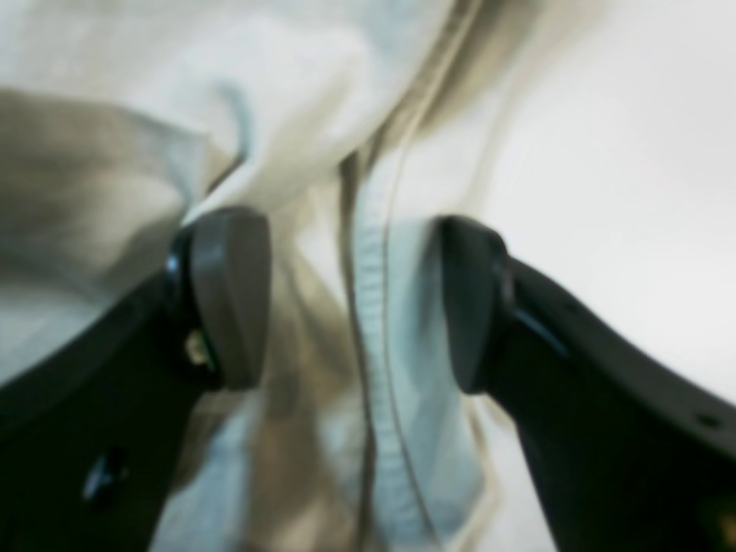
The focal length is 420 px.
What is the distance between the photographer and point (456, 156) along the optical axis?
10.8 cm

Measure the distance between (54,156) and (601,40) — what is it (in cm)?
15.2

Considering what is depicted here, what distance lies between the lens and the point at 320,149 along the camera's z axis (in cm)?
10.6

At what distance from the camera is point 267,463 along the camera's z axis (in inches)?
4.35

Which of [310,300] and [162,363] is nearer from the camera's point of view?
[162,363]

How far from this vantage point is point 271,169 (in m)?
0.105

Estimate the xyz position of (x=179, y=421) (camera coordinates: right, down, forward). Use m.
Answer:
(-0.038, 0.029, 0.084)

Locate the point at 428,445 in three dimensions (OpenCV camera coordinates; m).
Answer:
(0.015, 0.044, 0.109)

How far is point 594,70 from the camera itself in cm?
12.0

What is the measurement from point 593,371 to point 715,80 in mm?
109

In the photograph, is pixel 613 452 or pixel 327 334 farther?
pixel 327 334

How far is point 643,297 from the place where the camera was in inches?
4.76

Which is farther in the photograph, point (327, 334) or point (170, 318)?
point (327, 334)

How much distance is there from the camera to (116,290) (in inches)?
4.46

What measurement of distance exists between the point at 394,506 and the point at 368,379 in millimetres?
34

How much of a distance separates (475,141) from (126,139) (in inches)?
3.55

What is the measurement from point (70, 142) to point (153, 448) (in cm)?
8.2

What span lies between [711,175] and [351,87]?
0.103m

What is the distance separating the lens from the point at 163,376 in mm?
78

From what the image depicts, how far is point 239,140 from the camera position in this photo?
10.7 cm

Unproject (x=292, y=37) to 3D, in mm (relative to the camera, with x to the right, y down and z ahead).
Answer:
(-19, -61, 106)
